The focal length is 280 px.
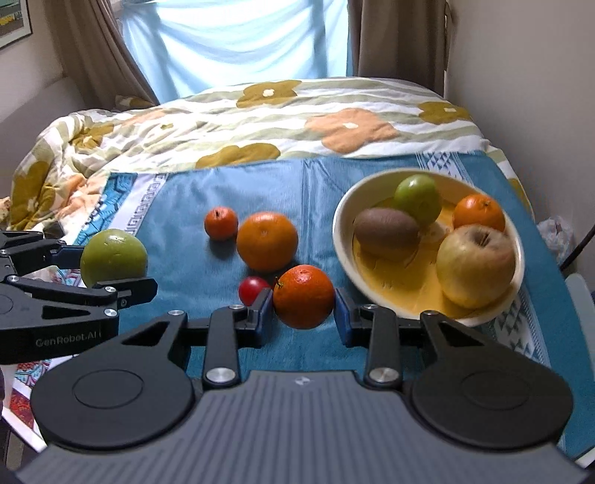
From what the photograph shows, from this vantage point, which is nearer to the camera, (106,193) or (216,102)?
(106,193)

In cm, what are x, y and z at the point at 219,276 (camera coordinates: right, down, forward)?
(-8.2, 4.7, 27.0)

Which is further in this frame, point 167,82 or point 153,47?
point 167,82

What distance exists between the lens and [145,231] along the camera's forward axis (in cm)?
32.5

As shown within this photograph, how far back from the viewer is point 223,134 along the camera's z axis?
2.958ft

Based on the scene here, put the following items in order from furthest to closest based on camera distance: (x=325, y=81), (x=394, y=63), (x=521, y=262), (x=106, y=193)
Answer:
(x=394, y=63)
(x=325, y=81)
(x=106, y=193)
(x=521, y=262)

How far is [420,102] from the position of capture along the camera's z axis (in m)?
0.964

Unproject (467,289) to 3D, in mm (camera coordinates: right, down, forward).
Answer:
(130, 47, 184)

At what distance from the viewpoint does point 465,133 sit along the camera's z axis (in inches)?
28.58

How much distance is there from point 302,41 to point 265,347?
5.122 feet

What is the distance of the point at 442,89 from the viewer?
3.955ft

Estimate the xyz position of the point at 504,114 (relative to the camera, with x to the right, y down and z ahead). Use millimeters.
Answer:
(789, -445, 794)

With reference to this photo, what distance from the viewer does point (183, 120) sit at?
100.1cm

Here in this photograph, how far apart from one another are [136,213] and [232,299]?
0.221 m

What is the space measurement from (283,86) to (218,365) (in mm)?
1232

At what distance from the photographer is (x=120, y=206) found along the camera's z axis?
1.204ft

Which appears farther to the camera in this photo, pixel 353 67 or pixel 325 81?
pixel 353 67

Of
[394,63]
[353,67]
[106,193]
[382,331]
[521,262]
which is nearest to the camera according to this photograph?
[382,331]

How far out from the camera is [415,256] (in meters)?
0.258

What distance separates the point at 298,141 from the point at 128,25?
1.421m

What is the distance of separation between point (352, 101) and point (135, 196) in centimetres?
85.8

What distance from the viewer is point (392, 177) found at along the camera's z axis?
0.307 meters

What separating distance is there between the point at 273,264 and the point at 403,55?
4.686 ft
